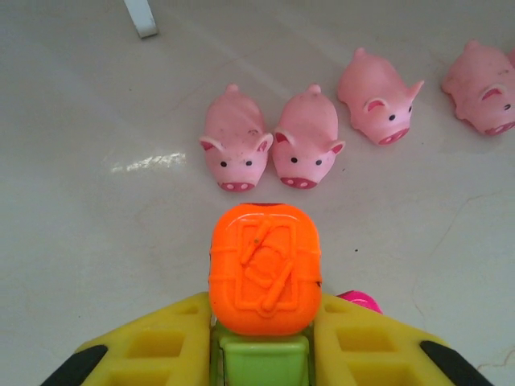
how far is it the orange-topped toy at (265, 279) to the pink toy at (372, 90)
(A) 12.4 centimeters (B) 6.6 centimeters
(A) 12.4 centimeters
Check whether the orange-topped toy at (265, 279) measures more than 1 centimeter from side to side.
(A) Yes (B) No
(A) Yes
I want the one farther from the camera, the orange-topped toy at (265, 279) or the pink toy at (372, 90).
(A) the pink toy (B) the orange-topped toy
(A) the pink toy
